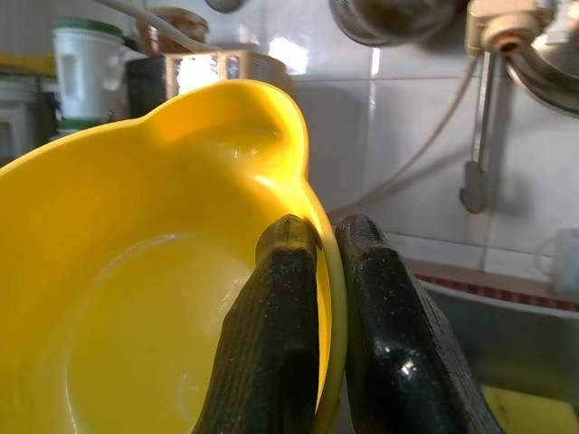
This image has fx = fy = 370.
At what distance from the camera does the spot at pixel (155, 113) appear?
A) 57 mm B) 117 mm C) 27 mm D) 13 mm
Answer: B
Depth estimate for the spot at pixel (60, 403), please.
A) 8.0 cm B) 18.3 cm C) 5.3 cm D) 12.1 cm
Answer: D
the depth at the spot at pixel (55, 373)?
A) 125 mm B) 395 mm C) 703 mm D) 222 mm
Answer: A
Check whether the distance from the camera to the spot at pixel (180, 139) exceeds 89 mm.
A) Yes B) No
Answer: A
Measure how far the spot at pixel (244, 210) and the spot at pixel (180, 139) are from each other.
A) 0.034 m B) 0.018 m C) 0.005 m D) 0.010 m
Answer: A
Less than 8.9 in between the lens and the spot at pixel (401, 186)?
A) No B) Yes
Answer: A
